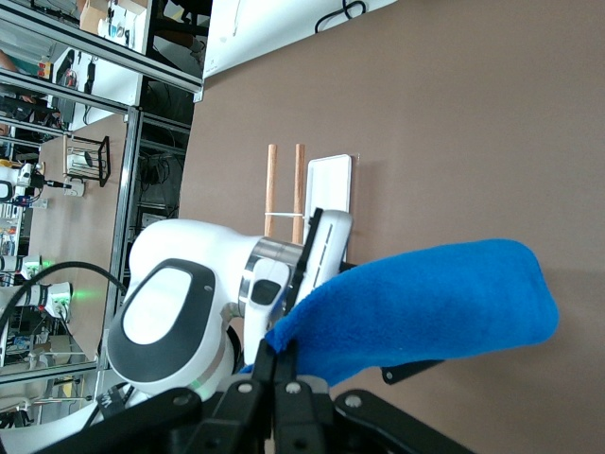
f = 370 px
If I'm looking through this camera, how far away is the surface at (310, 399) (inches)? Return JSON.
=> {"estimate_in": 4.4}
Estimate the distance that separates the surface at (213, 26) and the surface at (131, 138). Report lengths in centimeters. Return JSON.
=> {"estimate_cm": 76.9}
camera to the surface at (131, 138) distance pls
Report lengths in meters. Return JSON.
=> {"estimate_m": 1.673}
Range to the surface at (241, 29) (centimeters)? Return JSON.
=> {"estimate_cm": 101.7}
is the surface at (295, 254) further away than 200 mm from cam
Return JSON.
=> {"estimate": true}
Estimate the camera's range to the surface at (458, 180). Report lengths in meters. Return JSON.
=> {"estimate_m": 0.537}
